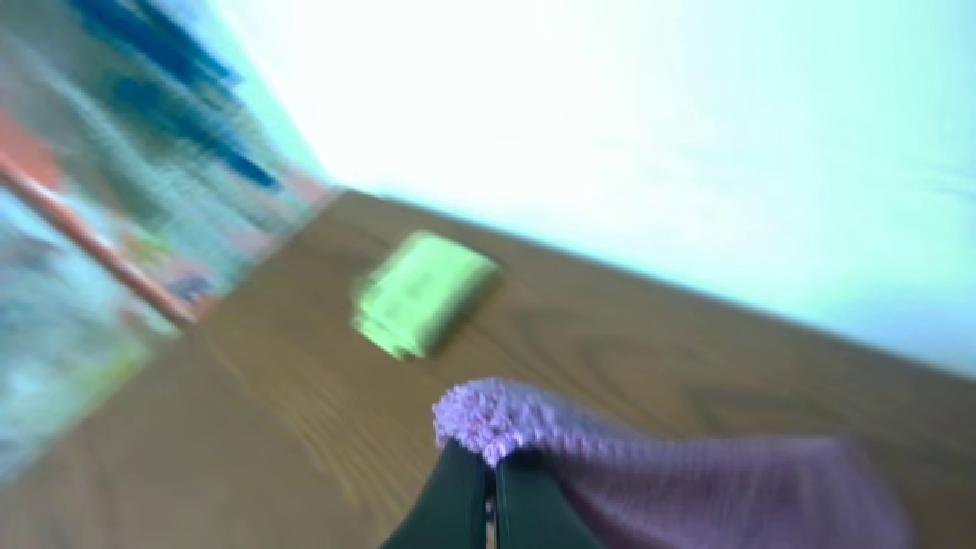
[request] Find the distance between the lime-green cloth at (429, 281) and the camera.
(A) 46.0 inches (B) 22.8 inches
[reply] (B)
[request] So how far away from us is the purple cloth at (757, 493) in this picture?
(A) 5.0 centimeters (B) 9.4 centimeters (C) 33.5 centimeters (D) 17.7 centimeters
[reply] (C)
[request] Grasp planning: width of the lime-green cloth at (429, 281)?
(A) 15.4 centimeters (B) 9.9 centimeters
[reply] (A)
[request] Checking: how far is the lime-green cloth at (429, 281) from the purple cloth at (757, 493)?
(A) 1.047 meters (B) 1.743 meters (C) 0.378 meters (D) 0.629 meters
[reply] (C)
